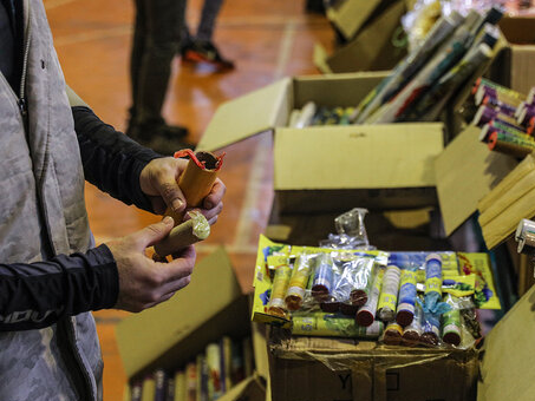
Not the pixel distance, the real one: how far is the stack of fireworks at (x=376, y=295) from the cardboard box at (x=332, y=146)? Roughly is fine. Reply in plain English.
A string stretched from the stack of fireworks at (x=376, y=295) to the cardboard box at (x=332, y=146) would measure 0.8 m.
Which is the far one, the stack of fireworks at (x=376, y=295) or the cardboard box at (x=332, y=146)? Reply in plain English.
In terms of distance to the camera, between the stack of fireworks at (x=376, y=295) and the cardboard box at (x=332, y=146) the larger belongs to the cardboard box.
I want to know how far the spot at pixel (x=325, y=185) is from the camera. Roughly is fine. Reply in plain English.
By my estimate, the spot at pixel (x=325, y=185) is 2.7 m from the camera.
